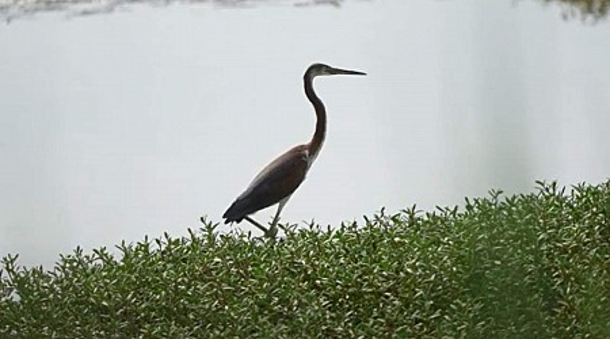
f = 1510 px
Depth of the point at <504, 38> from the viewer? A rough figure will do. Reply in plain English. Along the camera's viewing axis, the point at <504, 38> is 246 centimetres out.
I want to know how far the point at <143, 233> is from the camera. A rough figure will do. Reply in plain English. The distance from the camera to the point at <143, 233> is 411 centimetres.
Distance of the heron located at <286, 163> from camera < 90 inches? no
